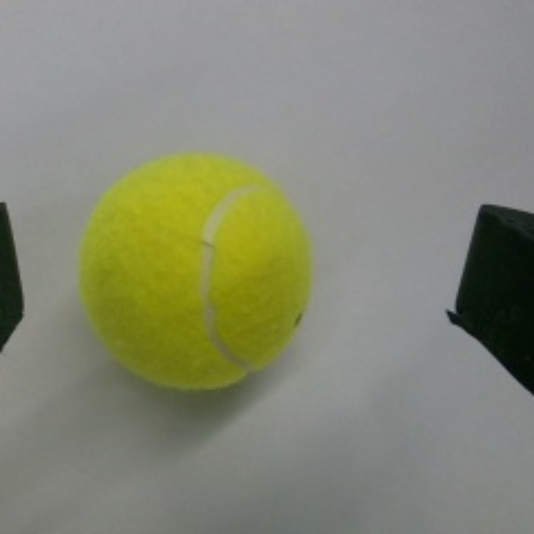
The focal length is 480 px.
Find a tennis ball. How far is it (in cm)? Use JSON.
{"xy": [196, 270], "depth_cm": 10.9}
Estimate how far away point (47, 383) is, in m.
0.145
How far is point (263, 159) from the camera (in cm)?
19.7
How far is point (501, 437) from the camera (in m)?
0.164
